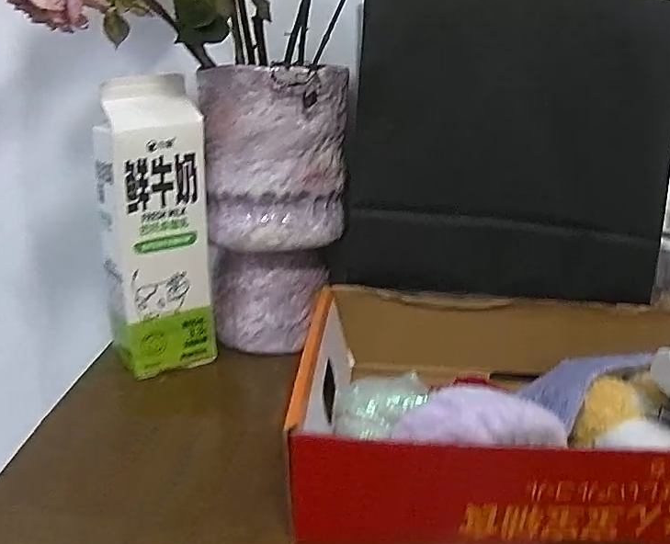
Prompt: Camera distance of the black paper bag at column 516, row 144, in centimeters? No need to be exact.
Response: 51 centimeters

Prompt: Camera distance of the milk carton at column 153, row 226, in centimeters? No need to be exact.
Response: 50 centimeters

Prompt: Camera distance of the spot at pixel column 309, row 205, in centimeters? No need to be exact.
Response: 54 centimeters

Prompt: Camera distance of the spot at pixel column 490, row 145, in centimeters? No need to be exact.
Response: 51 centimeters

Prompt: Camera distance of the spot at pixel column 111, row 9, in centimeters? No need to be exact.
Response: 44 centimeters

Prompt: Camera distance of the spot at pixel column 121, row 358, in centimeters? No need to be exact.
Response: 55 centimeters

